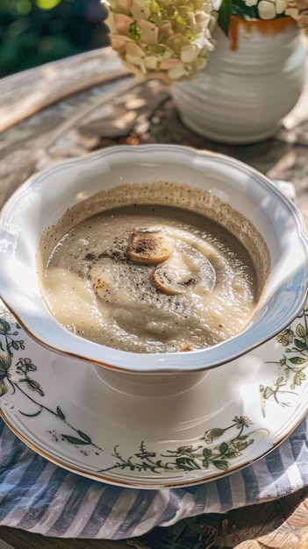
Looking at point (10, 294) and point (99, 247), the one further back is point (99, 247).
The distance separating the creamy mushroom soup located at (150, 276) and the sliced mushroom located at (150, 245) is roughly 2.2 cm.
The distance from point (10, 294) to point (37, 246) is 5.5 cm.
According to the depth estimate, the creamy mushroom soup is 57.3 cm from the camera.
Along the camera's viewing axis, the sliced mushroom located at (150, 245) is 58.6 cm out.
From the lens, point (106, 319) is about 55.1 cm away.
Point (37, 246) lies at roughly 56.3 cm from the camera.
